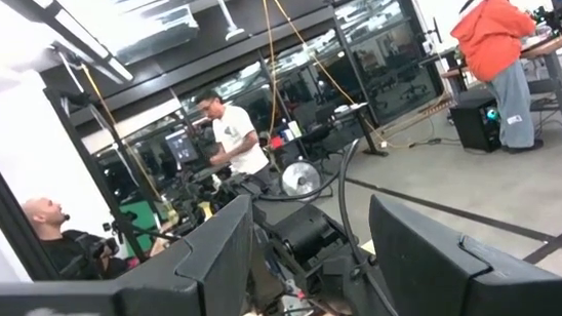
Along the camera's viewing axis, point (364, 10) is 4.9 m out.
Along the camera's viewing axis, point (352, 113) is 4.8 m out.
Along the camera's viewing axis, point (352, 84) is 5.0 m out.
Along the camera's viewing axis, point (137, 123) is 4.8 m out.
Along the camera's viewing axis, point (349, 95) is 5.0 m out.
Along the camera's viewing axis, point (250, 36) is 4.9 m out.
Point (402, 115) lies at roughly 5.1 m from the camera.
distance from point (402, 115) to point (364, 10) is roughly 1.7 m
